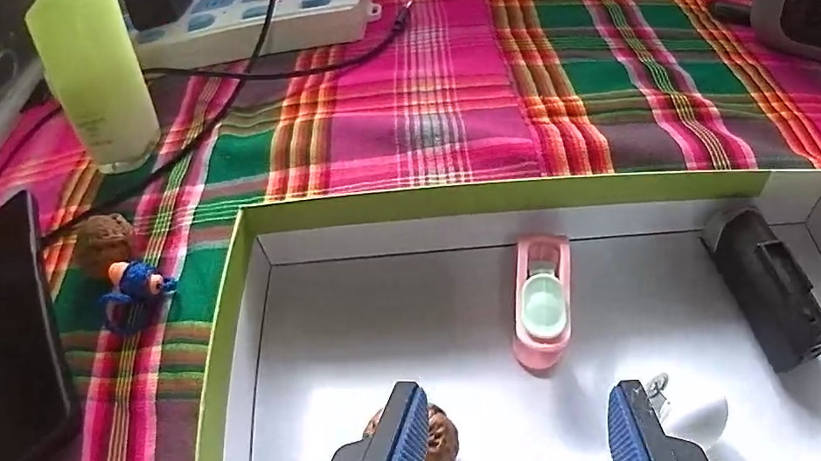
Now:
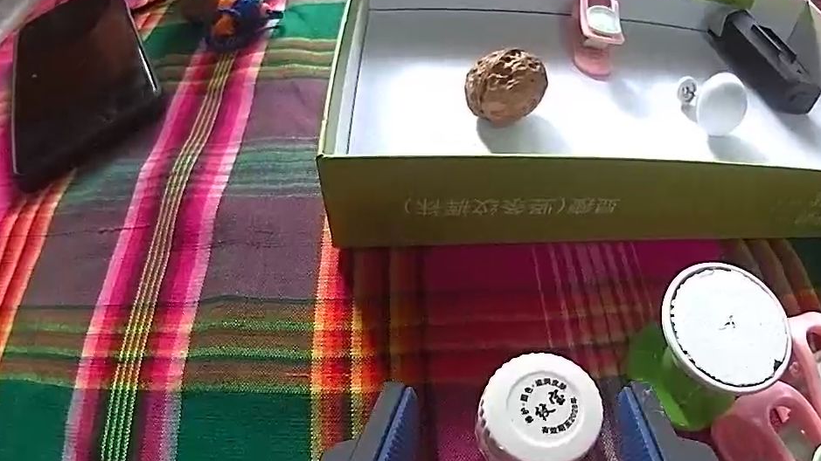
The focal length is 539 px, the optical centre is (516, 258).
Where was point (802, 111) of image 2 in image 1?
[813, 357]
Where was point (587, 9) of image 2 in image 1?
[525, 281]
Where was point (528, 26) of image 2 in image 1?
[460, 280]
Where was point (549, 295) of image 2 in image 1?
out of view
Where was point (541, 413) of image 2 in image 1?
out of view
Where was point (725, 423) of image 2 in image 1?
out of view
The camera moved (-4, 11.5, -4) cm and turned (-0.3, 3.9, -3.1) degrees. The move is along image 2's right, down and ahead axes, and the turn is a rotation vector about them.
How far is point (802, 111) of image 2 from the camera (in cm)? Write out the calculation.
In image 1: (813, 357)
Lens distortion: too large to triangulate
Depth ≈ 23.0 cm
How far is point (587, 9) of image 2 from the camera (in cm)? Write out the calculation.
In image 1: (525, 281)
Lens distortion: too large to triangulate
Depth ≈ 21.7 cm
